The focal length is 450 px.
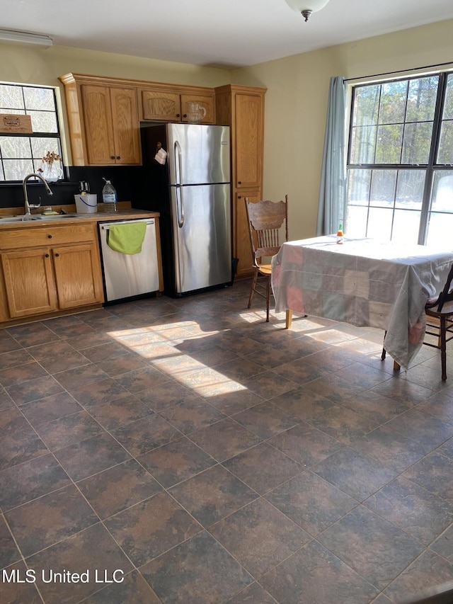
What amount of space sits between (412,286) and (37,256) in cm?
302

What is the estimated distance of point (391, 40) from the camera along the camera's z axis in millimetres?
3951

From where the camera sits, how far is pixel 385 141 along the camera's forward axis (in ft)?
13.8

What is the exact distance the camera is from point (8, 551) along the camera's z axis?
1646 millimetres

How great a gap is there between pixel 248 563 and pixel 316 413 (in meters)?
1.09

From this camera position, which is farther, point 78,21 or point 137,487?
point 78,21

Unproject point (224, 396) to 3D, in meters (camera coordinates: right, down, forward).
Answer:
(-0.01, 0.57, 2.73)

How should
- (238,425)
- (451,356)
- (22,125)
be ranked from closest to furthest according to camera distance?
(238,425) < (451,356) < (22,125)

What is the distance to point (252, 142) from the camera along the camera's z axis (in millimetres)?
5191

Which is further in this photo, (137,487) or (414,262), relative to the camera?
(414,262)

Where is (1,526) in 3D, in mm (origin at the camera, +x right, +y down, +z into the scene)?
(-877, 876, 1766)

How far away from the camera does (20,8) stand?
3254mm

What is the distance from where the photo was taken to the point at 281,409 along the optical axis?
2.59 m

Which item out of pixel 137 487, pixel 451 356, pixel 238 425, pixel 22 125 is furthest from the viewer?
pixel 22 125

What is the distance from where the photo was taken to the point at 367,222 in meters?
4.51

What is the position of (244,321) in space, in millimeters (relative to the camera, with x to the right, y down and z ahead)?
(162, 171, 4055)

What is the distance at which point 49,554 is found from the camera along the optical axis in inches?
64.4

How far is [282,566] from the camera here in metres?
1.57

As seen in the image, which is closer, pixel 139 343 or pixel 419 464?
pixel 419 464

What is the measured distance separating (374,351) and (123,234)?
2518mm

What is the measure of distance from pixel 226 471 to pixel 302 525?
0.44 m

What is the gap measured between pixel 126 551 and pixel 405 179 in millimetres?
3756

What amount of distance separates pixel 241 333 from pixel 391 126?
2.35 metres
